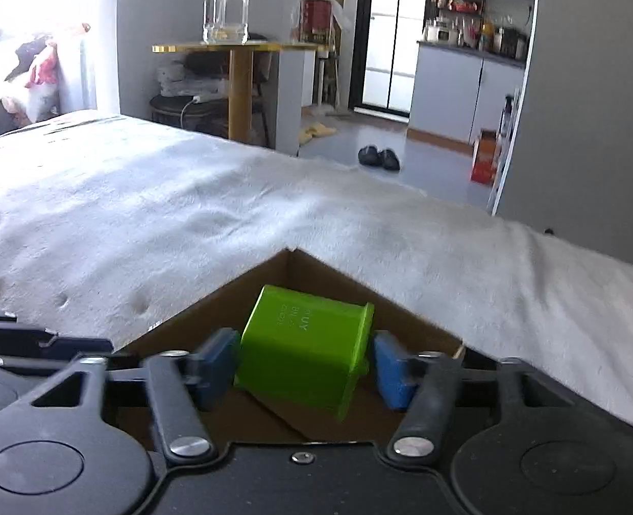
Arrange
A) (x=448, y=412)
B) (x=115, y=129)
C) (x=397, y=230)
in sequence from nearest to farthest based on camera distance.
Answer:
(x=448, y=412), (x=397, y=230), (x=115, y=129)

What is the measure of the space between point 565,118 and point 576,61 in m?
0.219

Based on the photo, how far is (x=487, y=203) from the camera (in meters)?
1.707

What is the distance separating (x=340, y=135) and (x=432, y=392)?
249.1 centimetres

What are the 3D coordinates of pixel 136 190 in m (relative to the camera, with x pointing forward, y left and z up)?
(0.562, 0.293, 0.107)

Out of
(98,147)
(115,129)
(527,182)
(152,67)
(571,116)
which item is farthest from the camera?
(152,67)

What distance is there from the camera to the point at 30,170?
0.615m

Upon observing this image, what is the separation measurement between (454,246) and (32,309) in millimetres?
523

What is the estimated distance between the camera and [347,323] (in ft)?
0.422

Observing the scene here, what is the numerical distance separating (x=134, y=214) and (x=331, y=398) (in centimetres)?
46.7

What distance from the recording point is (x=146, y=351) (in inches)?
7.47

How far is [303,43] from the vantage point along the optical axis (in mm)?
829

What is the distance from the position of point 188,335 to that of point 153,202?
37.8 cm

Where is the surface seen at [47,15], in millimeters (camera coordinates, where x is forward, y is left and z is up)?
(1617, 1739, 1560)

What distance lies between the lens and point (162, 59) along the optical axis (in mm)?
1414

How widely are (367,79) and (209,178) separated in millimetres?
2697

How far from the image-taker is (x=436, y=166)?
6.763 feet

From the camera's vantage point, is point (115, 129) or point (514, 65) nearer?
point (115, 129)

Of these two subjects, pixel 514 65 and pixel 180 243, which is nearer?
pixel 180 243

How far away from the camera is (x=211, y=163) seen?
0.681m

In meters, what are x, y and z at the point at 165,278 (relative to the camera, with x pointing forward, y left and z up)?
(0.373, 0.157, -0.023)

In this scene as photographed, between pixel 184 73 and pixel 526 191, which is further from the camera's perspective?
pixel 184 73

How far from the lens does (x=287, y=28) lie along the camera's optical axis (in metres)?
1.491
